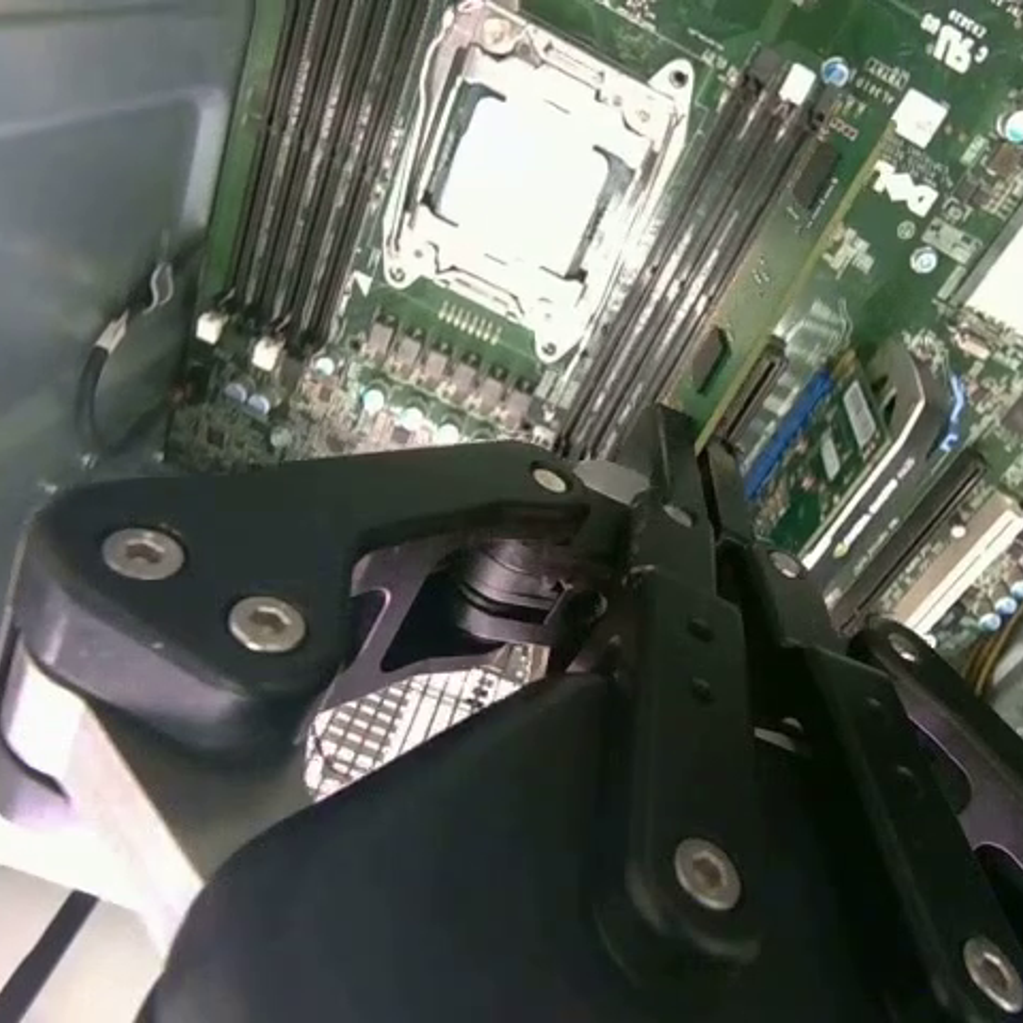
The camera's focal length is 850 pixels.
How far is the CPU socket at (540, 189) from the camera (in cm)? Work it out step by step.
Actual span ≈ 7.7 cm
Edge pixels: (404, 149), (648, 221)
Span in pixels = √((648 - 404)² + (221 - 149)²) = 254 px
Depth = focal length · actual span / span in pixels = 850 · 7.7 / 254 = 25.8 cm
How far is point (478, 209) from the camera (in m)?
0.261
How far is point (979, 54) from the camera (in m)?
0.231
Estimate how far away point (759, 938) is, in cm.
6.1
